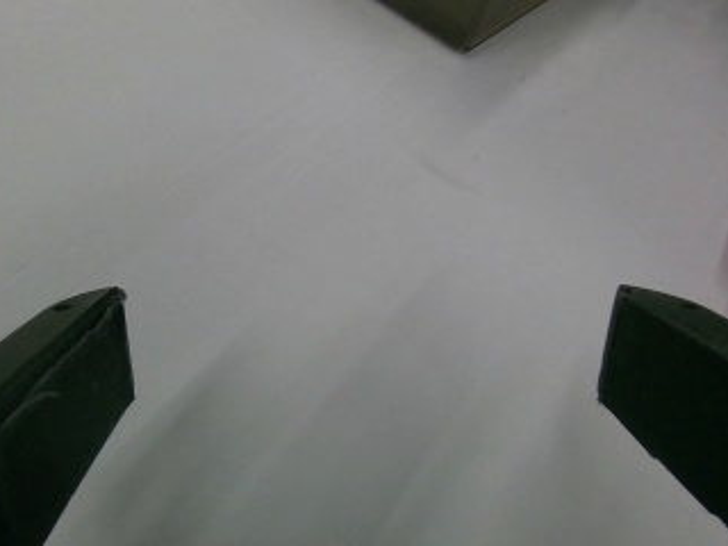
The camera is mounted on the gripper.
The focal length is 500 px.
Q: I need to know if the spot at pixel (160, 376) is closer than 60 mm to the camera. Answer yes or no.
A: no
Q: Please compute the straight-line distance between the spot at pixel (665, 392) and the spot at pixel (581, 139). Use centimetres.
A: 13.9 cm
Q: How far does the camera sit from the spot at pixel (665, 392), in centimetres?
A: 8.3 cm
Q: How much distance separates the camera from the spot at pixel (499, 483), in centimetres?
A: 12.5 cm
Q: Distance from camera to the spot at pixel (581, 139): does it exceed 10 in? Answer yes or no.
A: no
